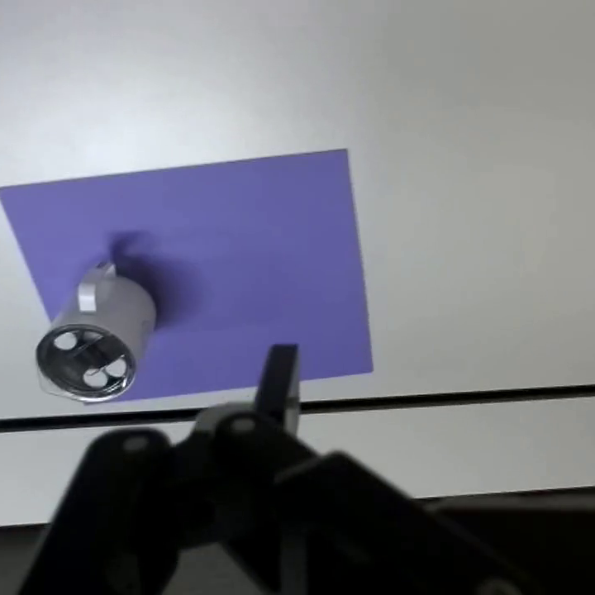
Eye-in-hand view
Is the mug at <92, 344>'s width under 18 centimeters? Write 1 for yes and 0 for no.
1

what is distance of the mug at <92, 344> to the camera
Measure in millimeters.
530 millimeters.

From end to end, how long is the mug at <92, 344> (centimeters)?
12.2 centimeters.

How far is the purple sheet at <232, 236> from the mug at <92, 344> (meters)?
0.160 meters.

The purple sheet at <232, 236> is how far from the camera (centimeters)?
58.8 centimeters.

